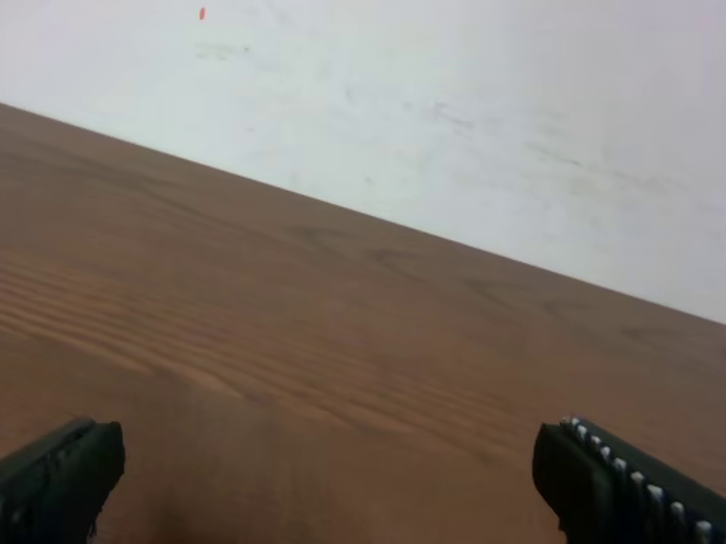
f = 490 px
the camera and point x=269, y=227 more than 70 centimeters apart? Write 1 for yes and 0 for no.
0
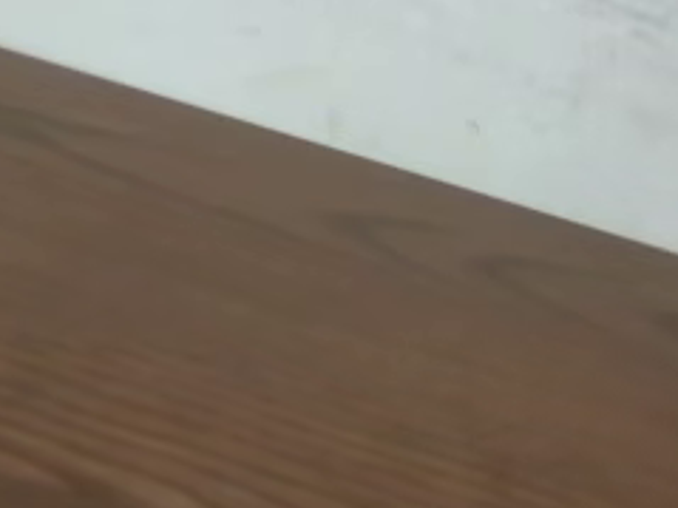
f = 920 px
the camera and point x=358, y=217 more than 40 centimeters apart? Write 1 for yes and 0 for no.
1
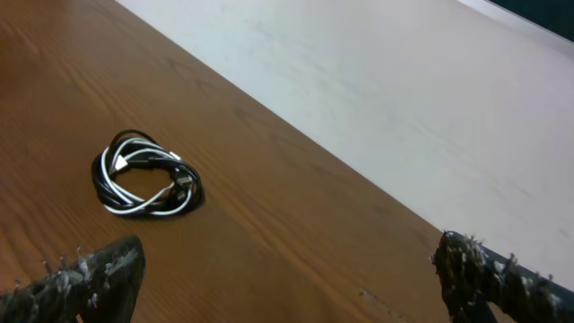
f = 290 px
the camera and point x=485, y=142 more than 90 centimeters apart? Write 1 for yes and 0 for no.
0
